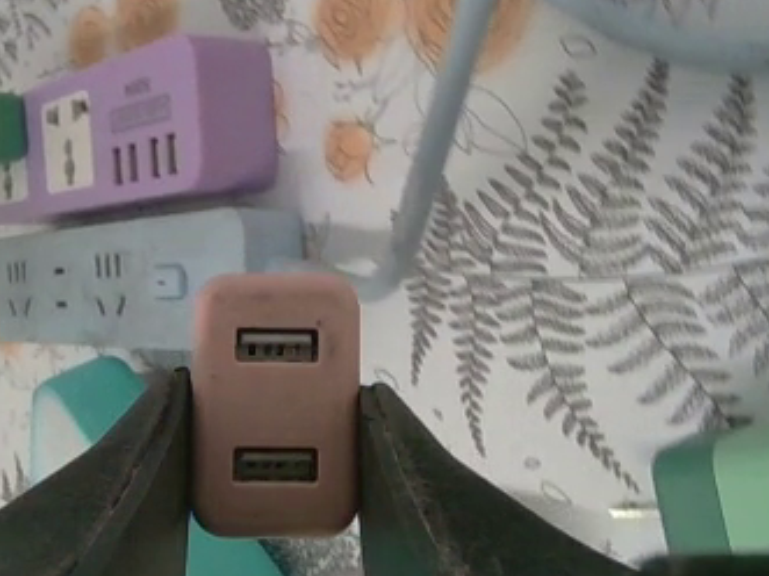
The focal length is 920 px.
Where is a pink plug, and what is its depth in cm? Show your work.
Location: (275, 426)
Opposite edges: (275, 275), (275, 537)
Apparent span = 537 - 275 = 262 px
True span ~ 4.0 cm
Depth = focal length * true span / apparent span = 920 * 4.0 / 262 = 14.0 cm
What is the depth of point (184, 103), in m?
0.279
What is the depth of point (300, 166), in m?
0.288
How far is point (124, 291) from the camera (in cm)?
31.6
